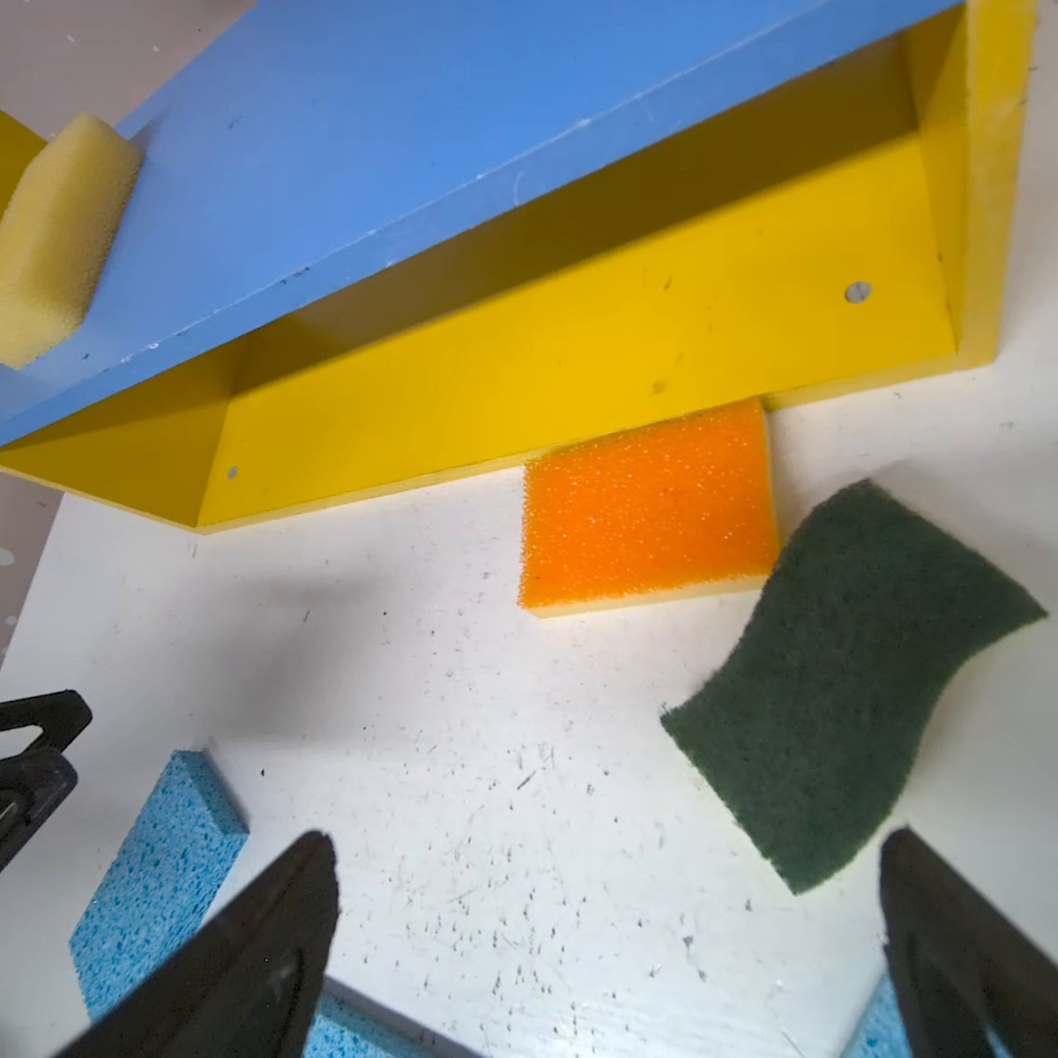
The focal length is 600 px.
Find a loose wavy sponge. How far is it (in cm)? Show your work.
Pixel: (847, 679)
Endpoints: (731, 813), (950, 535)
Apparent size = √((950 − 731)² + (813 − 535)²) = 354 px
Physical size ≈ 11.0 cm
Depth = focal length × physical size / apparent size = 600 × 11.0 / 354 = 18.6 cm
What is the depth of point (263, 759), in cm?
34.4
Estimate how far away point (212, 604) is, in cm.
41.7
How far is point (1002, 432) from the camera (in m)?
0.21
